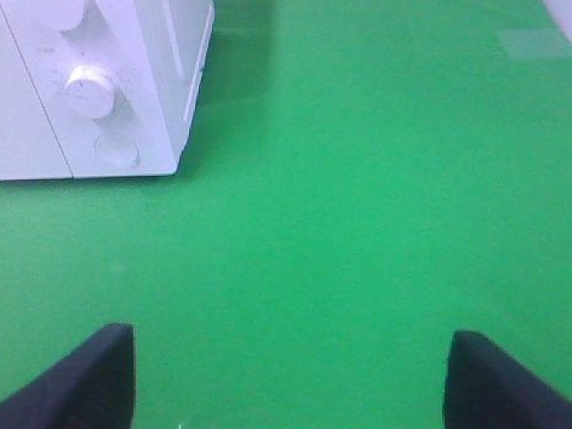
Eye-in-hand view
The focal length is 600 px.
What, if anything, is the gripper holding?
Nothing; it is empty.
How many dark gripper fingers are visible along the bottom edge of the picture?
Two dark gripper fingers are visible.
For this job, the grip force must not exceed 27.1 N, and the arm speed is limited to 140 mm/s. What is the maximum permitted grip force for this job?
The maximum permitted grip force is 27.1 N.
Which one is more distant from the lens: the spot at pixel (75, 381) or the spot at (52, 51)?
The spot at (52, 51).
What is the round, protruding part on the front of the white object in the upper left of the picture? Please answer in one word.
Knob
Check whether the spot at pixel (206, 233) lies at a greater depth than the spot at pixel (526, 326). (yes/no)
Yes.
